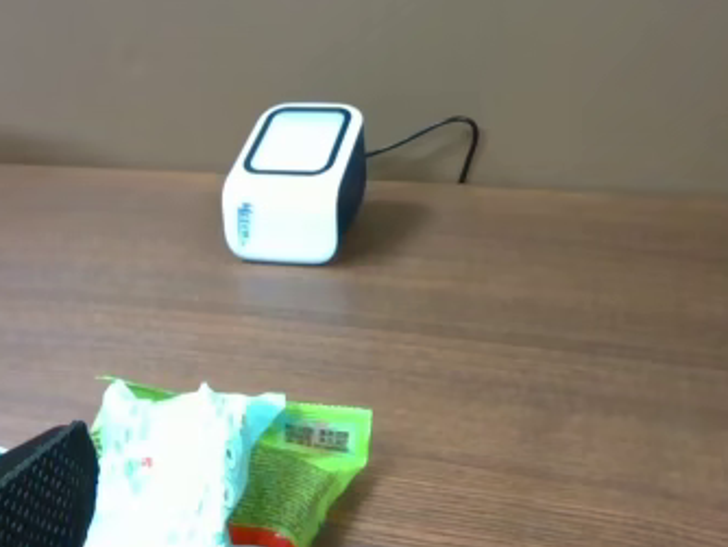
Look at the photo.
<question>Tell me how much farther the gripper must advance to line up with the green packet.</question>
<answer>17.1 cm</answer>
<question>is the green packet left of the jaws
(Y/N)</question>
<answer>Y</answer>
